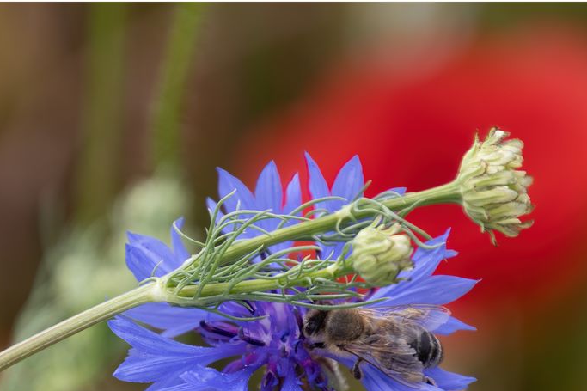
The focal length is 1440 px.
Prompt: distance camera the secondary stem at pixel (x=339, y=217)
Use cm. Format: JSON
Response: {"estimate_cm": 12.3}

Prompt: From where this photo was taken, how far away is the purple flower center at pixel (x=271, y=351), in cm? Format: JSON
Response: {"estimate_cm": 14.5}

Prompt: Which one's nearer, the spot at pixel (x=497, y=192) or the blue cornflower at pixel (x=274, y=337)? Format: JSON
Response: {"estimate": "spot at pixel (x=497, y=192)"}

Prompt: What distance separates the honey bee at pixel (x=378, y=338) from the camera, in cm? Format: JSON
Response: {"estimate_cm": 14.3}

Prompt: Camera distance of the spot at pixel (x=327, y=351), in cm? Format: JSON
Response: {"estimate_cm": 14.5}

